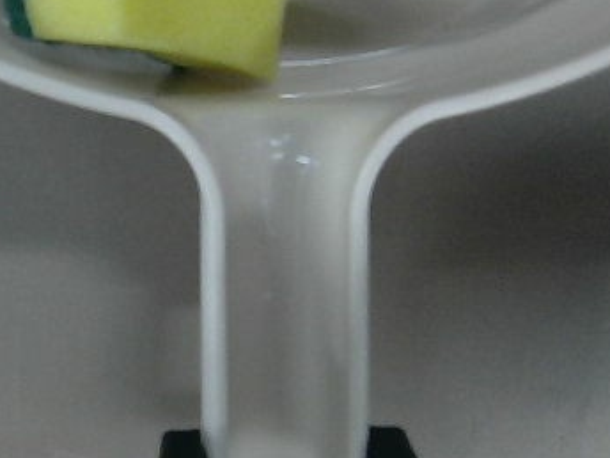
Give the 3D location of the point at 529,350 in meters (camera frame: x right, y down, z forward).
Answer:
(0.064, 0.035, 0.242)

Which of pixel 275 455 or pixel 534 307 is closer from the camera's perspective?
pixel 275 455

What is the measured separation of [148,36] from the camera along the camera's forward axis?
0.151m

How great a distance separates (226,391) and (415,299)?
97mm

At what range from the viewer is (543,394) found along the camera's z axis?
0.244 metres

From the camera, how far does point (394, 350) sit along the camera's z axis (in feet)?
0.782

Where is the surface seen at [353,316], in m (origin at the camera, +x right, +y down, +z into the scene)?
(0.009, 0.016, 0.154)

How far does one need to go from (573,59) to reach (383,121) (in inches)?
1.42

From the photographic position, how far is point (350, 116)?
164 millimetres

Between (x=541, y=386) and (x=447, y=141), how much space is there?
0.252 feet

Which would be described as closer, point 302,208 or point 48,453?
point 302,208

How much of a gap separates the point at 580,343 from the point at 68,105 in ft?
0.523

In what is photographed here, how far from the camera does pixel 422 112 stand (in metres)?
0.157

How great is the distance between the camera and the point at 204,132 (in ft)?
0.524

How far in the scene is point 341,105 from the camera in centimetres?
16.7

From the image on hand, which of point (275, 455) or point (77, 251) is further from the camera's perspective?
point (77, 251)

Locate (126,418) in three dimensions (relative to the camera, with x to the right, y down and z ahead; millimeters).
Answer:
(-52, 56, 234)

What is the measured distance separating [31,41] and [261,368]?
0.081 metres

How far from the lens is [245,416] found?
0.516 ft

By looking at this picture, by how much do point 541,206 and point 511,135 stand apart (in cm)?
2.2

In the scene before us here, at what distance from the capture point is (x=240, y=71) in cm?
17.2
